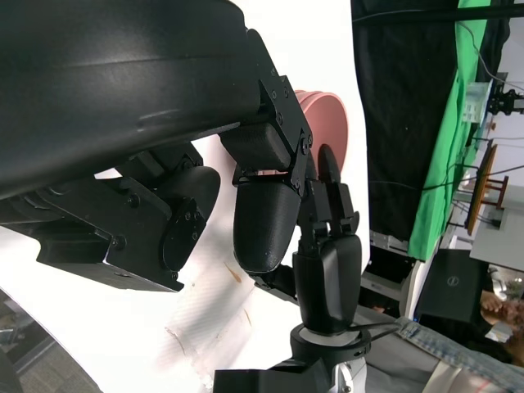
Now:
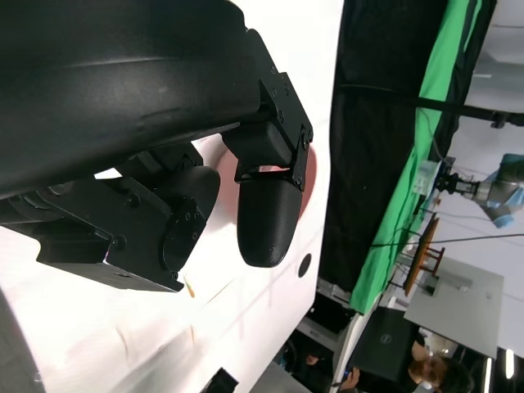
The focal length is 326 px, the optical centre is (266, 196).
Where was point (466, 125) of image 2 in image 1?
[518, 30]
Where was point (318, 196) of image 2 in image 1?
[355, 152]
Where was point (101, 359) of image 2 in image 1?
[158, 360]
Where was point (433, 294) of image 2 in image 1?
[500, 227]
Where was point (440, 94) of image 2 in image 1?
[482, 2]
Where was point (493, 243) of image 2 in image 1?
out of view
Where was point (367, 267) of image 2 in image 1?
[421, 212]
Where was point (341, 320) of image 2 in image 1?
[402, 269]
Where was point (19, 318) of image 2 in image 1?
[61, 342]
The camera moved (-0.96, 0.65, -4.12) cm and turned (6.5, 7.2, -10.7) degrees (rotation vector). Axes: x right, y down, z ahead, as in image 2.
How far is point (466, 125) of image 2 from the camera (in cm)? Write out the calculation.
Match in image 1: (518, 30)
Lens distortion: small
With the camera's turn undone = (518, 30) rotated by (-6.5, -7.2, 10.7) degrees = (469, 125)
Disparity in x = 469 - 466 = 3 px, too small to triangulate
Estimated depth ~ 149.3 cm
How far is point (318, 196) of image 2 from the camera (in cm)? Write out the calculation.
Match in image 1: (355, 152)
Lens distortion: small
With the camera's turn undone = (355, 152) rotated by (-6.5, -7.2, 10.7) degrees = (315, 203)
Disparity in y = 203 - 196 = 7 px, too small to triangulate
Estimated depth ~ 68.6 cm
